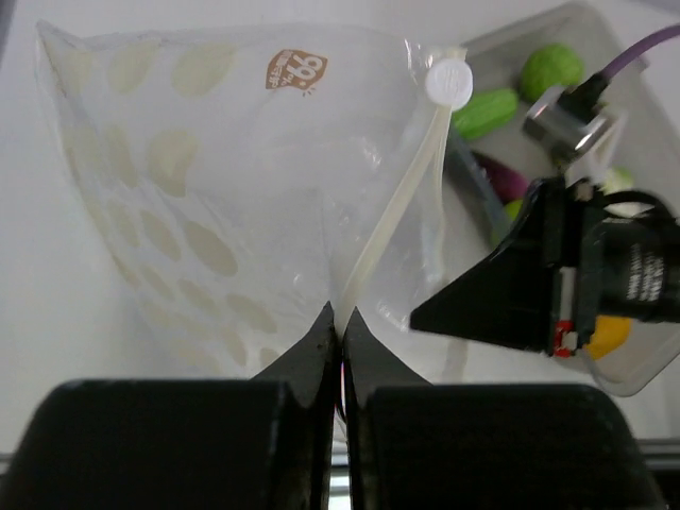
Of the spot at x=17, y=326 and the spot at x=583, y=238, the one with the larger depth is the spot at x=17, y=326.
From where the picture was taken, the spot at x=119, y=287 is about 400 mm away.
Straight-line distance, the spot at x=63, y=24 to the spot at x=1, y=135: 136 mm.
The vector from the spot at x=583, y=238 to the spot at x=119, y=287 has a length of 392 mm.
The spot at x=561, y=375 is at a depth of 517 mm.
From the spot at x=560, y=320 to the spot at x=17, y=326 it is 439 mm.
